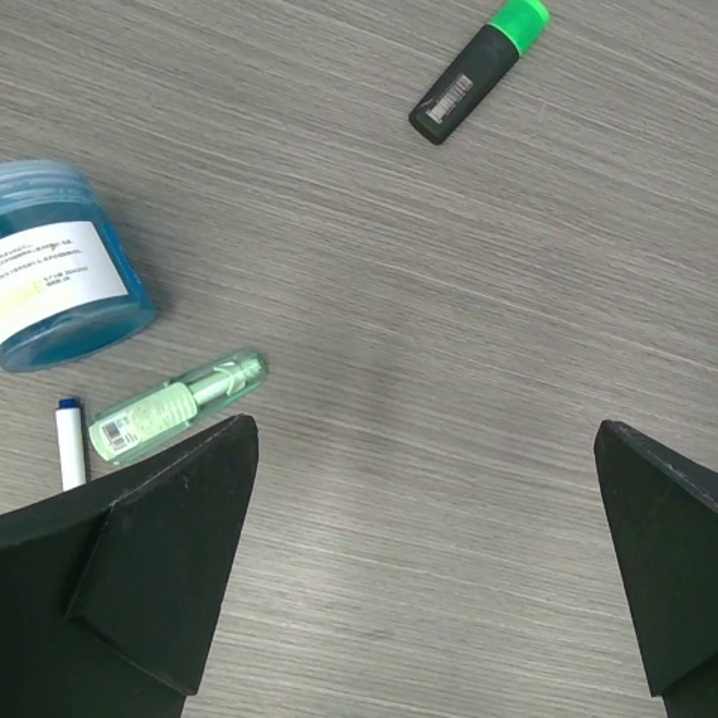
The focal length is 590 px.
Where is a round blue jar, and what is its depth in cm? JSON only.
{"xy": [45, 277], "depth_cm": 23.2}
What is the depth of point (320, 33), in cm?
32.8
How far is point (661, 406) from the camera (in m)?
0.353
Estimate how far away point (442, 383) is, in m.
0.325
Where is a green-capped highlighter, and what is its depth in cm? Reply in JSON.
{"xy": [516, 26], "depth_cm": 33.7}
